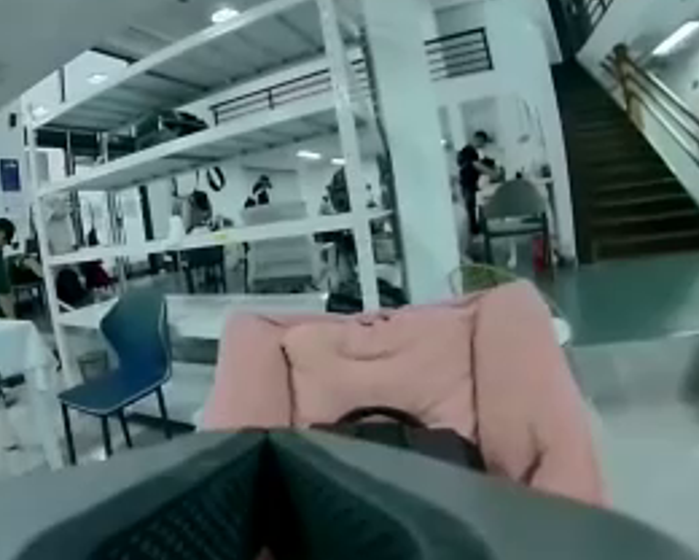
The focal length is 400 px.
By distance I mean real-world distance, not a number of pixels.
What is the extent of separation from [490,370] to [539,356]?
9.0cm

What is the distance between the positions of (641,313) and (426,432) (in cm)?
210.0

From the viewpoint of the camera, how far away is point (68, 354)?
2.182 meters

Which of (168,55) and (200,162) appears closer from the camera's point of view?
(168,55)

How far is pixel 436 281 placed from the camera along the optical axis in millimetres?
1809

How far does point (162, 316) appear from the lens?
65.94 inches

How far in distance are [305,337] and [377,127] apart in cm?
122.1

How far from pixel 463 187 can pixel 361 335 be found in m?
4.456

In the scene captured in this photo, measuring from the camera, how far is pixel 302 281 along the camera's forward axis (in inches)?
100.68

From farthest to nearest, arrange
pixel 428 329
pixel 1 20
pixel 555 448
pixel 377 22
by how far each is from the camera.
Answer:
pixel 1 20 → pixel 377 22 → pixel 428 329 → pixel 555 448

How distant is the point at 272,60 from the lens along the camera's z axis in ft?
6.043

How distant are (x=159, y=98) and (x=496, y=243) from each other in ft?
9.846

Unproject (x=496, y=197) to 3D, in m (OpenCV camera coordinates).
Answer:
(1.101, -0.585, 2.966)

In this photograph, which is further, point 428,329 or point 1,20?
point 1,20

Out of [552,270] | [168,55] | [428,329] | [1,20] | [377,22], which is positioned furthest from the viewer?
[552,270]

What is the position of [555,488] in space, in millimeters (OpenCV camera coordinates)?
(303, 304, 556)

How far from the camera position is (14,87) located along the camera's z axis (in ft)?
8.849

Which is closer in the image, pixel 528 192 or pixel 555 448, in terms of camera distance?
pixel 555 448

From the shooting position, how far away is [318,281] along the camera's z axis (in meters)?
2.538

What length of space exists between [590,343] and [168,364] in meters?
1.946

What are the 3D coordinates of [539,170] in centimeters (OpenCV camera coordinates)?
(176.4, -94.9, 357.0)

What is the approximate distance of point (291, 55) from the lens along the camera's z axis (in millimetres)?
1840

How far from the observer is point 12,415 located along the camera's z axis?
6.910 feet
